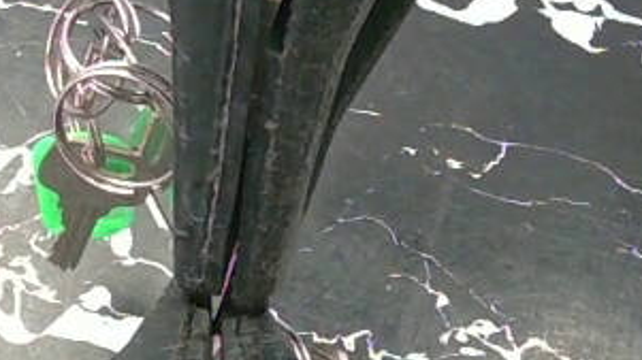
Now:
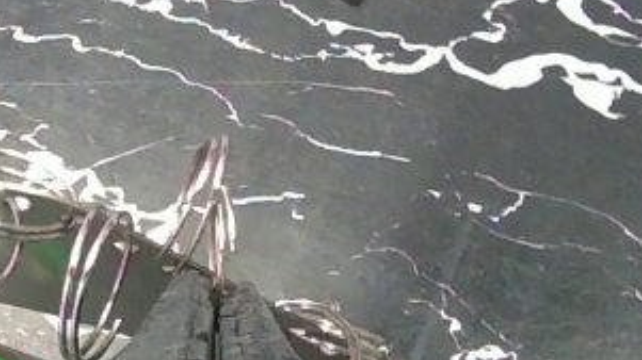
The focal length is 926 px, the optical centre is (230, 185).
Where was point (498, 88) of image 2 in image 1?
[470, 25]
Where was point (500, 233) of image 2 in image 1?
[483, 191]
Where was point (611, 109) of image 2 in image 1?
[592, 43]
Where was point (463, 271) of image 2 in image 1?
[447, 237]
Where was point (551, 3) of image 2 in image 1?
out of view
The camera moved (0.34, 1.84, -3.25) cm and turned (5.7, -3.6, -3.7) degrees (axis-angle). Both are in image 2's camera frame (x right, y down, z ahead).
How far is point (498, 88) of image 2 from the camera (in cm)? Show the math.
Match in image 1: (470, 25)
Lens distortion: small
Corrected for the turn = (470, 25) rotated by (-5.7, 3.6, 3.7) degrees = (537, 134)
Parallax in y = 134 - 88 = 46 px
Pixels from centre = 134 - 185 = -51 px
Depth = (focal length * move down - pixels from centre * move ahead) / parallax = (926 * 1.84 - (-51) * (-3.25)) / 46 = (1703.84 - 165.75) / 46 = 1538.09 / 46 = 33.4 cm
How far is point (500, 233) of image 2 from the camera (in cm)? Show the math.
Match in image 1: (483, 191)
Lens distortion: small
Corrected for the turn = (483, 191) rotated by (-5.7, 3.6, 3.7) degrees = (545, 303)
Parallax in y = 303 - 233 = 70 px
Pixels from centre = 303 - 185 = 118 px
Depth = (focal length * move down - pixels from centre * move ahead) / parallax = (926 * 1.84 - 118 * (-3.25)) / 70 = (1703.84 - (-383.5)) / 70 = 2087.34 / 70 = 29.8 cm
